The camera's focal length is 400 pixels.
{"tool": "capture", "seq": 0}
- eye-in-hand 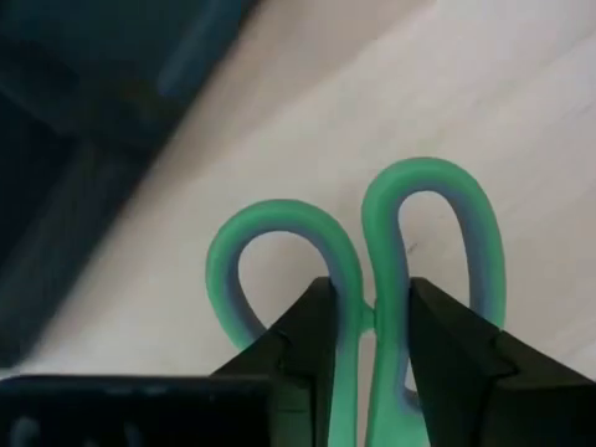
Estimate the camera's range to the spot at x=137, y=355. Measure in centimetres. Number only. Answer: 16.3
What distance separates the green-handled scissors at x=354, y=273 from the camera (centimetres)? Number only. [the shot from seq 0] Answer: 9.5
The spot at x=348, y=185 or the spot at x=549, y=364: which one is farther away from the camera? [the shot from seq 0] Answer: spot at x=348, y=185
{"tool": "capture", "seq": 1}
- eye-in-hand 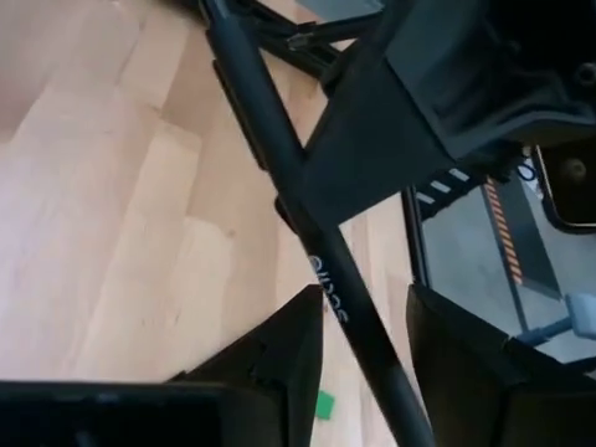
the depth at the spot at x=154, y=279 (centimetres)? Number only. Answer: 32.8
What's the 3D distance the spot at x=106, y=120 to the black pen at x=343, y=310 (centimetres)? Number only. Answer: 35.0
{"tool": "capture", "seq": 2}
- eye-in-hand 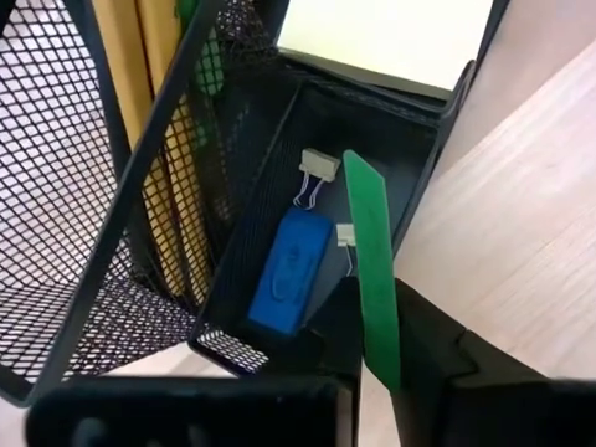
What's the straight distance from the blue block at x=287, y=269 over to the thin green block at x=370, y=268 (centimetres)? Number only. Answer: 8.6
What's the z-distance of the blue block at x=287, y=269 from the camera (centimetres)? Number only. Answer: 16.3
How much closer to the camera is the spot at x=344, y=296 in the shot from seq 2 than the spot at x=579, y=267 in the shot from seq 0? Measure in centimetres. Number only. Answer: 5.2
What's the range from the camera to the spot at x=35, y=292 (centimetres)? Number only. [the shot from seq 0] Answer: 16.3
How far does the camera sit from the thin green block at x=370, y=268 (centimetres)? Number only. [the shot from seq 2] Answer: 8.0
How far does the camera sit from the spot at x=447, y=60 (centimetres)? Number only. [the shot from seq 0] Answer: 15.1
